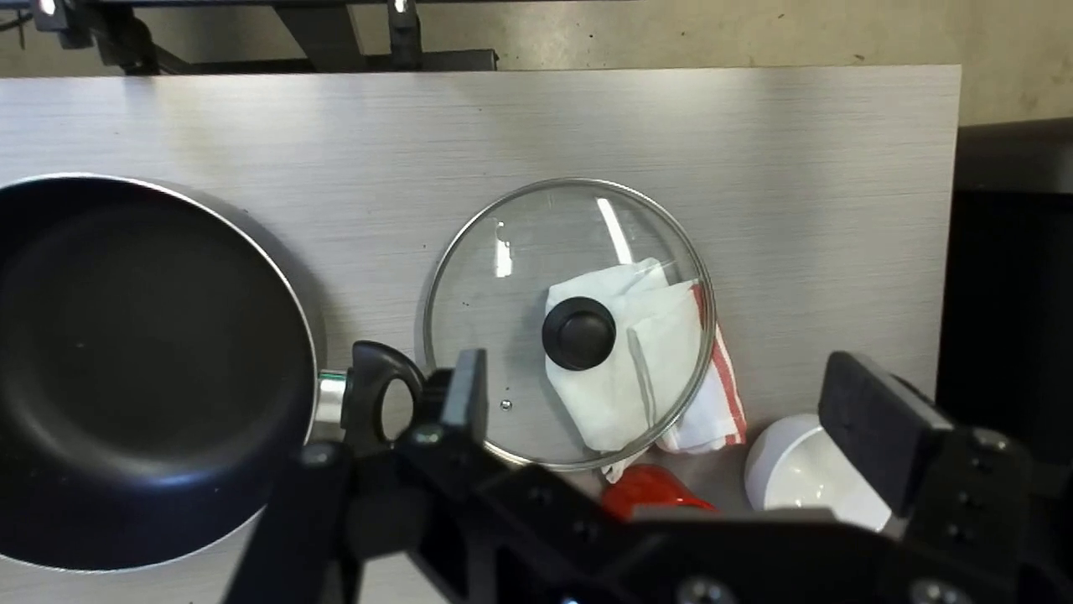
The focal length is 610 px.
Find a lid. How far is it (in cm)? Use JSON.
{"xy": [503, 311], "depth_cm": 51.8}
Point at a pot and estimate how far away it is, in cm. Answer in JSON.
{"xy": [151, 336], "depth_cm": 46.8}
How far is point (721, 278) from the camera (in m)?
0.553
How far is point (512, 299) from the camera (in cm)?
51.8
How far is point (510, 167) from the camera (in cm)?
49.9
